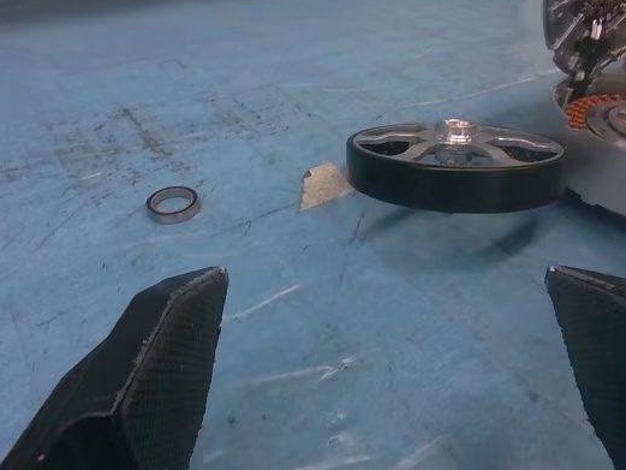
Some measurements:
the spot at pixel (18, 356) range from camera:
0.14m
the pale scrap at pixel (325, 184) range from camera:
0.21m
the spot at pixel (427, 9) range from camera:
0.43m
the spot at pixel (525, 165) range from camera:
0.14m
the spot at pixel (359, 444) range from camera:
0.12m
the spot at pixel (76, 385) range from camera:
0.06m
